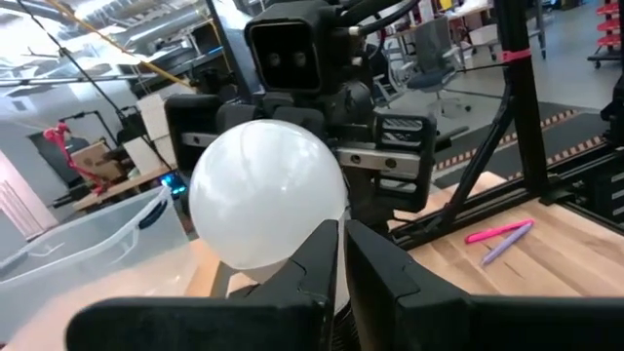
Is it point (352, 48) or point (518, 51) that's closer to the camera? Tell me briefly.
Closer: point (352, 48)
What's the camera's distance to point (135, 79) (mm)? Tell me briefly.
Somewhere near 5164 millimetres.
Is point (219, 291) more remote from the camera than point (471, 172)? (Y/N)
Y
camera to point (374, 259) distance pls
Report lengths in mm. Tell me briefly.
About 75 millimetres.
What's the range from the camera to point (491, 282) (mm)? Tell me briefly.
Maybe 548 millimetres.
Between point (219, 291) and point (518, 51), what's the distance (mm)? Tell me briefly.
Straight line: 867 millimetres.
